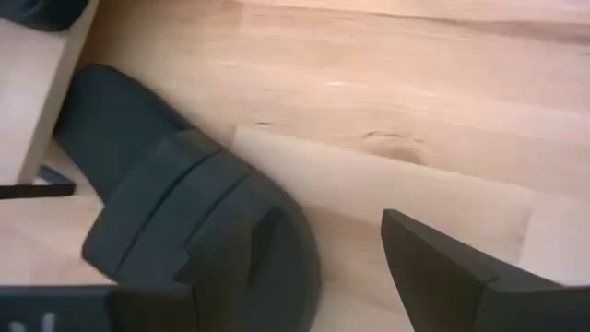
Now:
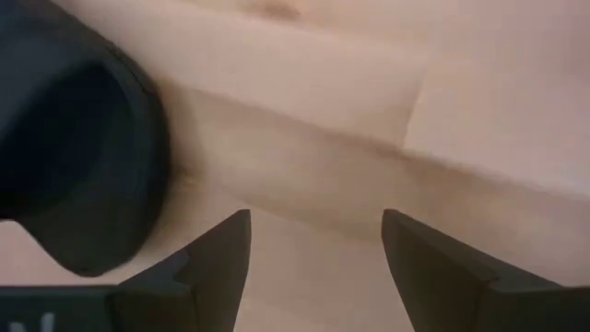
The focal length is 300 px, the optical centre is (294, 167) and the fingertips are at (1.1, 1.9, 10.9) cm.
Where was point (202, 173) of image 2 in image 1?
[336, 279]
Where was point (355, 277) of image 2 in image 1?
out of view
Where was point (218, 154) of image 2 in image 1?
[349, 263]
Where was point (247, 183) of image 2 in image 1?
[376, 288]
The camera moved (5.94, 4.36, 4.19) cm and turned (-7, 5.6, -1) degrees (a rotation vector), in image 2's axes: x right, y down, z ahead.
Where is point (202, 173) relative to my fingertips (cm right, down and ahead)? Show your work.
Match in image 1: (336, 279)
Lens distortion: small
With the camera's turn undone = (336, 279) rotated by (7, -5.6, 1) degrees = (304, 239)
Parallax in x = 304 - 202 = 102 px
Pixels from centre = 304 - 294 = 10 px
Depth = (focal length * move right - pixels from centre * move ahead) / parallax = (300 * 5.94 - 10 * 4.19) / 102 = (1782 - 41.9) / 102 = 1740.1 / 102 = 17.1 cm
Right of the camera = (x - centre x) * depth / focal length = (202 - 294) * 17.1 / 300 = -5.2 cm
Down from the camera = (y - centre y) * depth / focal length = (173 - 167) * 17.1 / 300 = 0.3 cm
From the fingertips = (right, down, depth) - fingertips = (-5.2, 0.3, 17.1) - (1.1, 1.9, 10.9) = (-6.3, -1.6, 6.2) cm
If I closed now, would that point be between the fingertips? no
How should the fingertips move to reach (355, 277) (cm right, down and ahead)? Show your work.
Match in image 1: out of view, so can't triangulate
Depth by eye: about 15.1 cm
Right of the camera = (x - centre x) * depth / focal length = (355 - 294) * 15.1 / 300 = 3.1 cm
Down from the camera = (y - centre y) * depth / focal length = (277 - 167) * 15.1 / 300 = 5.5 cm
From the fingertips = (right, down, depth) - fingertips = (3.1, 5.5, 15.1) - (1.1, 1.9, 10.9) = (2.0, 3.6, 4.2) cm
If I closed now, would that point be between the fingertips? no
